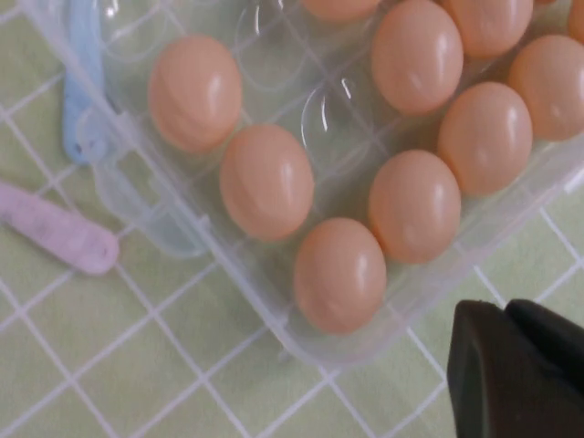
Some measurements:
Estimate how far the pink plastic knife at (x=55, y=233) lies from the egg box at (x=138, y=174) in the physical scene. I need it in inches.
1.9 in
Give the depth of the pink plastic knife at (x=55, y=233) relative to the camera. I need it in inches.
10.9 in
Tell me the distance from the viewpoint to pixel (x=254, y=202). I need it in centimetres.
24.9 cm
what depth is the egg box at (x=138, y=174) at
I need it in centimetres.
28.7 cm
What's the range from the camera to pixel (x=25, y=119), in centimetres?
28.6 cm
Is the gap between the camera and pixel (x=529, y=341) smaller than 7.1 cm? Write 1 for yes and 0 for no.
0
